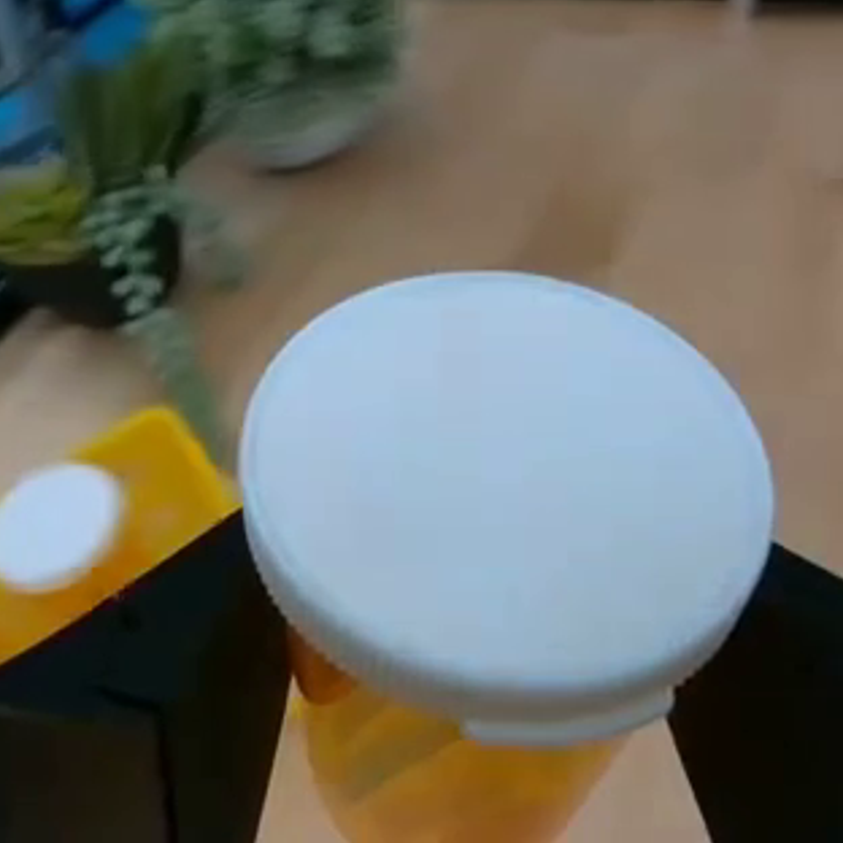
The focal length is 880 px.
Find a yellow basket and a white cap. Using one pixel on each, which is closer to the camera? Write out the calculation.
Yellow basket: at (179, 495), depth ≈ 31.0 cm
White cap: at (503, 455), depth ≈ 7.3 cm
Compare the depths: 7.3 < 31.0
Answer: white cap
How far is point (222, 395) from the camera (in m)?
0.398
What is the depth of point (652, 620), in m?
0.064
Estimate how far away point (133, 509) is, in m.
0.310
